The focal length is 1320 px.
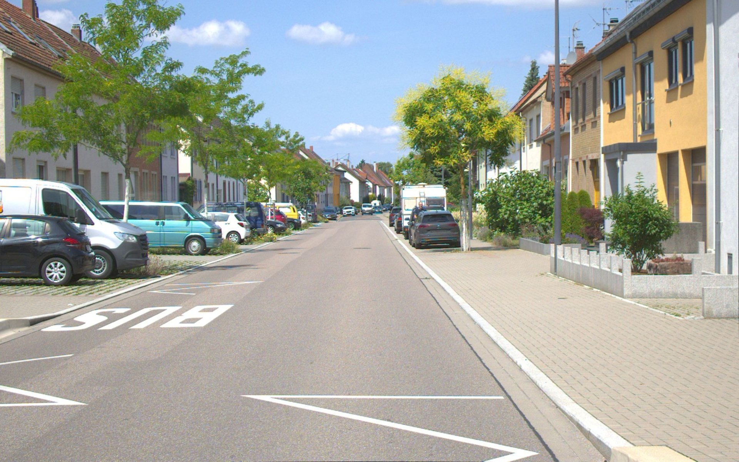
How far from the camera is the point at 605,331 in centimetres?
1566

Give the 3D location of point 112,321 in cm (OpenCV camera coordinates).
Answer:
(-365, 135, 1891)

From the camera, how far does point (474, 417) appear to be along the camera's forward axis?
32.2 feet

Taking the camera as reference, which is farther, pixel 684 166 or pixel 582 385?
pixel 684 166

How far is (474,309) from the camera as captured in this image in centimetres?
2038

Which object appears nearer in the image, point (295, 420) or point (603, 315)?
point (295, 420)

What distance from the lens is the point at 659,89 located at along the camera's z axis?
126 ft

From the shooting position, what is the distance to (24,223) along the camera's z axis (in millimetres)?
27259

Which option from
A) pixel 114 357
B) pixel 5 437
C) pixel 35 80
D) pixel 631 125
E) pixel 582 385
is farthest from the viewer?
pixel 35 80

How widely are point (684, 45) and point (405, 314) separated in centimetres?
1775

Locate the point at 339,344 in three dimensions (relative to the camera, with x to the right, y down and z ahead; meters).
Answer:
(-0.32, 1.35, 15.07)

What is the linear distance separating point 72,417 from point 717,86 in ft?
77.0

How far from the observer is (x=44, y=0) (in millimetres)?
66224

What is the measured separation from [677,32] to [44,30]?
34120mm

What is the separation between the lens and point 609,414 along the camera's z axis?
9756 mm

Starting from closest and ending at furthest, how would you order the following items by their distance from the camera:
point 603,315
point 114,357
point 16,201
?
point 114,357
point 603,315
point 16,201

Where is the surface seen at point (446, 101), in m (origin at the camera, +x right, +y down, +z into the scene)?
(2.65, -4.15, 44.09)

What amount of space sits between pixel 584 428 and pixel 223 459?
8.86 feet

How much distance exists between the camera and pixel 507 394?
11.0 meters

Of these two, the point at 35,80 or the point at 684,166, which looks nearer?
the point at 684,166

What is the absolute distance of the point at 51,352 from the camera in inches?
584

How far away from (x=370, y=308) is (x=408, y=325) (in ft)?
9.82

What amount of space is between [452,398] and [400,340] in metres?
4.73
